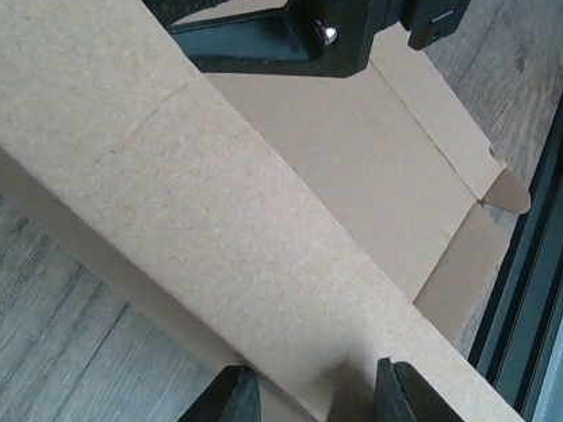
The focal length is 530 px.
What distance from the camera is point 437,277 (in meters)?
0.277

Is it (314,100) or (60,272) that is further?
(314,100)

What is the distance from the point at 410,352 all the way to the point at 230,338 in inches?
1.49

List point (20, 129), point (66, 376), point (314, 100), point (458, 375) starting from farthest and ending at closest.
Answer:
point (314, 100) → point (66, 376) → point (458, 375) → point (20, 129)

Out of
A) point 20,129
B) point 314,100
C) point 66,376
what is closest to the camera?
point 20,129

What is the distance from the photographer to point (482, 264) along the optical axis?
0.296 metres

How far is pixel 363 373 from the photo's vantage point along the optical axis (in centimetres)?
9.5

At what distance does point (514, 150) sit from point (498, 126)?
0.066ft

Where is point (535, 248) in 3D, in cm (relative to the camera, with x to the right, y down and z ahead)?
(15.8, 2.3, 32.0)

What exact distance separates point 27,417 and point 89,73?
152 mm

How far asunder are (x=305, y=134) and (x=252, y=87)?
0.032m

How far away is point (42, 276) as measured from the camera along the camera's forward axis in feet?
0.622

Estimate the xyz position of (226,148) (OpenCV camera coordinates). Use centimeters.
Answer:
(-0.9, -1.0, 8.6)

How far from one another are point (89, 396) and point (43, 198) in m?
0.133

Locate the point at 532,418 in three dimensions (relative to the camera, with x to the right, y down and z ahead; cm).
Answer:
(14.9, 12.3, 30.6)

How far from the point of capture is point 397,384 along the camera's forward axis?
80mm

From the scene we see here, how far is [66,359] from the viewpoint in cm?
19.2

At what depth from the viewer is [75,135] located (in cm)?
7.5

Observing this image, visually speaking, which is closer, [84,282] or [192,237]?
[192,237]

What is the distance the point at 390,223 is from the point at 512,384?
129 millimetres

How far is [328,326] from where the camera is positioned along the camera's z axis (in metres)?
0.092

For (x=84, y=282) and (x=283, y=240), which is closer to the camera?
(x=283, y=240)

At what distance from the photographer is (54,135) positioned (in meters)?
0.074
